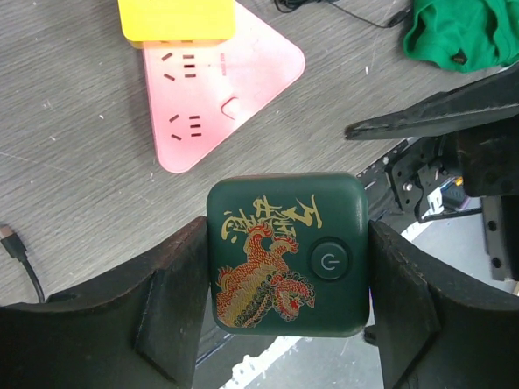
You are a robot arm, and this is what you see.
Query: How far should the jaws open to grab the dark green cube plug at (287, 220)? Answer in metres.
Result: ~0.054 metres
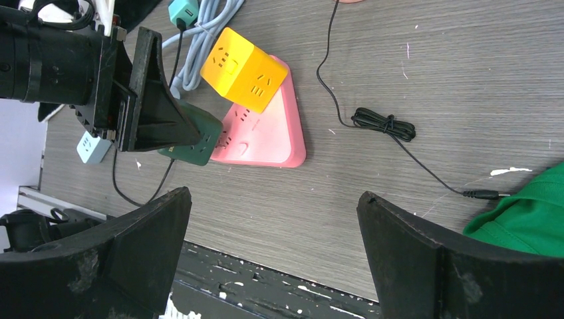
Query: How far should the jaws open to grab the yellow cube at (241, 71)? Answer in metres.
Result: ~0.057 metres
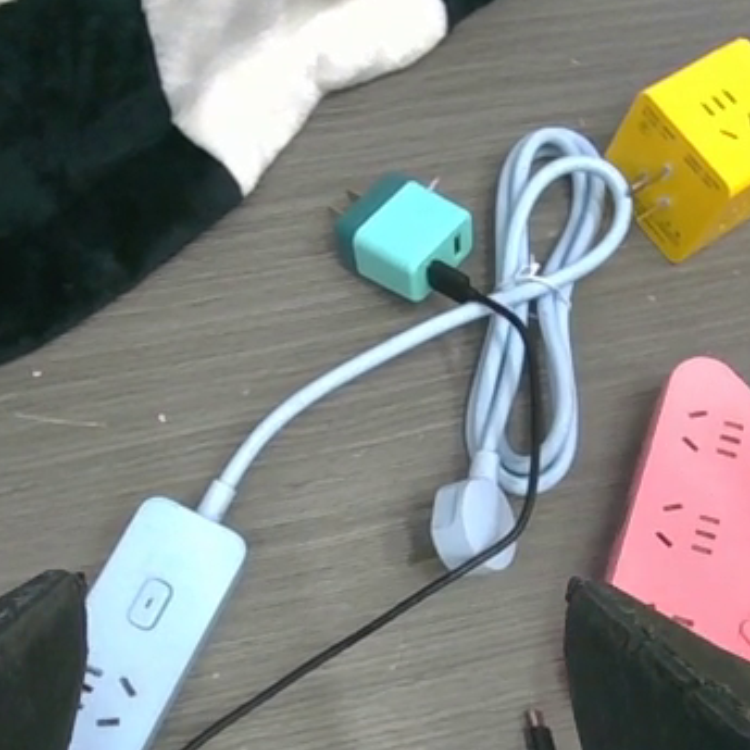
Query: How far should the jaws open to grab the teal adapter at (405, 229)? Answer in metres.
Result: ~0.051 metres
